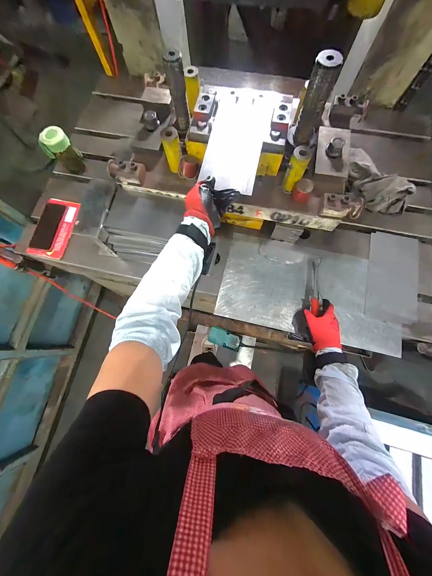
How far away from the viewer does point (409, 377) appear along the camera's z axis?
1337 millimetres

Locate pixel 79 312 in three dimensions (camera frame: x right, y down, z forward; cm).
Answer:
(-95.7, 17.0, 149.9)

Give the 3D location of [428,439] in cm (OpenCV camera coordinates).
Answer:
(106.1, 75.9, 106.4)

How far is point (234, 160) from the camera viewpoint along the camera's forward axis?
476 mm

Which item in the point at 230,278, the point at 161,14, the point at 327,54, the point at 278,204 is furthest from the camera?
the point at 161,14

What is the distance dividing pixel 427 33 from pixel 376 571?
3.693 feet

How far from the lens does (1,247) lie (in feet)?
2.250

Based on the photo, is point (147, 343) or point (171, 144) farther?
point (171, 144)

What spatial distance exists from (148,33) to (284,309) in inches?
41.28

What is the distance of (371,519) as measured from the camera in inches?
7.41

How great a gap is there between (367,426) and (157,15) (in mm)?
1231

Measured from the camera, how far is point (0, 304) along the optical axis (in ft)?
3.065

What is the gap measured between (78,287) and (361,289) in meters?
1.574

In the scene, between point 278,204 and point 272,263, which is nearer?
point 278,204

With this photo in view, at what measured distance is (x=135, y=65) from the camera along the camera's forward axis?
823mm

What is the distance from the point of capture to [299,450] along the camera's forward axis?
8.88 inches

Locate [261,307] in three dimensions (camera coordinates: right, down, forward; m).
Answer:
(0.129, 0.054, 0.604)

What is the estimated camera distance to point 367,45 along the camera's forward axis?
67.2 centimetres

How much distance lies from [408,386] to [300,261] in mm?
1450

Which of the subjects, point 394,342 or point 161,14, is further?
point 161,14

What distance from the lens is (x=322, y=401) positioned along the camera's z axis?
424mm

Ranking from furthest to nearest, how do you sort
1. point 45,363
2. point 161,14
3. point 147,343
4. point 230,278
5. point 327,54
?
point 45,363 > point 161,14 > point 230,278 > point 327,54 > point 147,343

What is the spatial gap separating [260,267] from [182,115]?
43.9 centimetres
